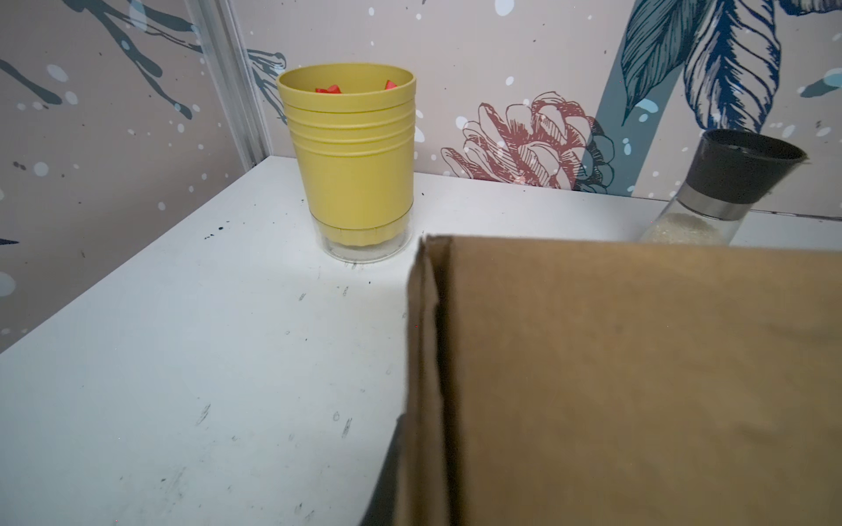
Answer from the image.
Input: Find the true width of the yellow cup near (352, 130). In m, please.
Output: roughly 0.100 m
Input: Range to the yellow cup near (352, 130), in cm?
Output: roughly 22.4 cm
